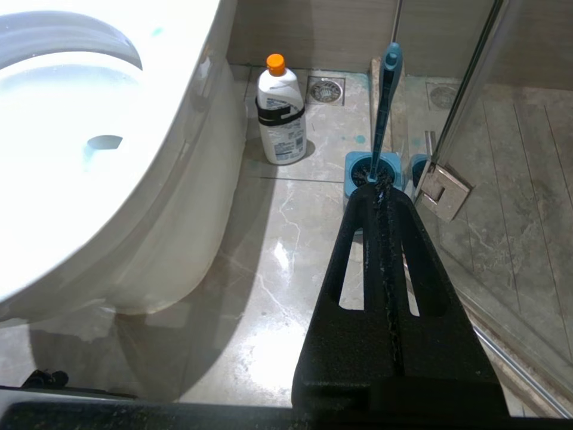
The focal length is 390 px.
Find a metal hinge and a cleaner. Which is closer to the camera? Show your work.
Metal hinge: at (444, 189), depth: about 49.1 cm
Cleaner: at (281, 110), depth: about 70.3 cm
Comparison: 49.1 < 70.3
Closer to the camera: metal hinge
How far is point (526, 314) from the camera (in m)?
0.66
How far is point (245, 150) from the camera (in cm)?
86.7
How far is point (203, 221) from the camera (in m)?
0.71
